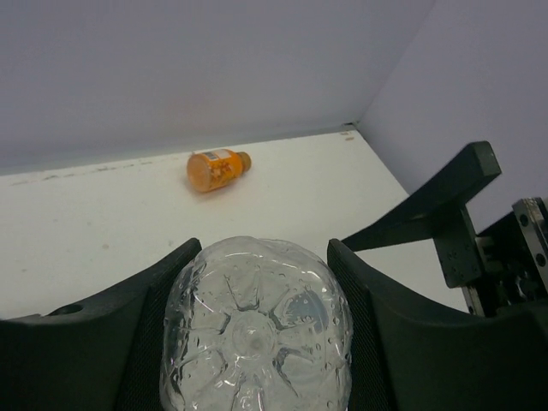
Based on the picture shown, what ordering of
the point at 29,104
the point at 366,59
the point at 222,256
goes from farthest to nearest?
the point at 366,59
the point at 29,104
the point at 222,256

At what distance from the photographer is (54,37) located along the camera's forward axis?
1.337 feet

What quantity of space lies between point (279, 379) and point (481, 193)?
2.368 feet

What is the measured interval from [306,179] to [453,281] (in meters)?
0.487

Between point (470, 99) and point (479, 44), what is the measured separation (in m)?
0.101

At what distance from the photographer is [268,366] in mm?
96

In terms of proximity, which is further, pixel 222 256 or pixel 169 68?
pixel 169 68

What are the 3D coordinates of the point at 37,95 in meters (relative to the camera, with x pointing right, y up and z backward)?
(-0.333, 0.155, -0.453)

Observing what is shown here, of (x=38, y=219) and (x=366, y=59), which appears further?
(x=366, y=59)

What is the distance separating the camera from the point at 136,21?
43.8 cm

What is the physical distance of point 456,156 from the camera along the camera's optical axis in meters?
0.177

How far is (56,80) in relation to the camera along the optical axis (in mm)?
449

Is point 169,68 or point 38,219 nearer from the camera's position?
point 38,219

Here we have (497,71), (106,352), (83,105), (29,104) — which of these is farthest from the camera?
(497,71)

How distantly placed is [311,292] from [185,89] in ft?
1.753

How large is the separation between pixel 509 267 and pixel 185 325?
0.176m

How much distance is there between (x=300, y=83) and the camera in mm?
684

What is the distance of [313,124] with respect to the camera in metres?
0.823

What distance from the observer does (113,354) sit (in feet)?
0.230

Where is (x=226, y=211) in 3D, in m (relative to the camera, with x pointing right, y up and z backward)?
(-0.092, -0.006, -0.581)

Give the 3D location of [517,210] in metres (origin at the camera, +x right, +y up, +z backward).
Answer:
(0.119, -0.001, -0.164)

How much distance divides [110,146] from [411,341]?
24.50 inches

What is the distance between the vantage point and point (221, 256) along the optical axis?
0.114 meters
